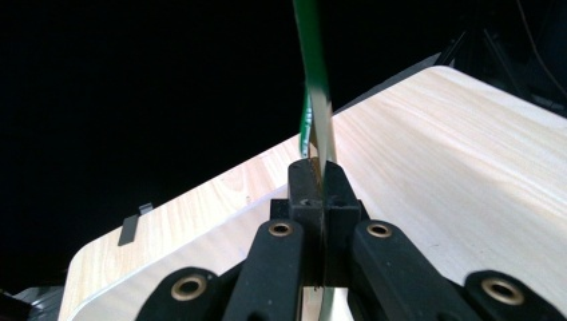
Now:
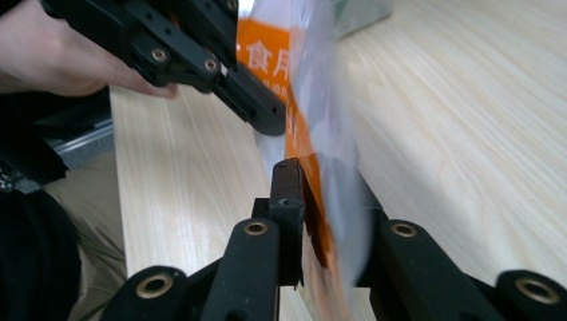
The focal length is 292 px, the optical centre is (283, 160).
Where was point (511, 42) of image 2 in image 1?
out of view
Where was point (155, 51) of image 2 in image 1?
moved
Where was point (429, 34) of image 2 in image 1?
out of view
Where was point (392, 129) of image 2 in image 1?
out of view
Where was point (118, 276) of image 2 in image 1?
out of view
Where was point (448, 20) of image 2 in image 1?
out of view
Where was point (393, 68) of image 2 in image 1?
out of view
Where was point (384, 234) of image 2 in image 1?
on the gripper
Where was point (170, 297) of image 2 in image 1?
on the gripper
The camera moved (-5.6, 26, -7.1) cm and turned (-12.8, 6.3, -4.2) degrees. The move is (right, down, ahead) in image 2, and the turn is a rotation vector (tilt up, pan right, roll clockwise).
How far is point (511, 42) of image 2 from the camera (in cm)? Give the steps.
Same point in image 1: out of view, so can't triangulate
Depth ≈ 27.0 cm
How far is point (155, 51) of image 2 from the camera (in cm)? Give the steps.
Same point in image 1: it moved, so can't triangulate
Depth ≈ 13.2 cm
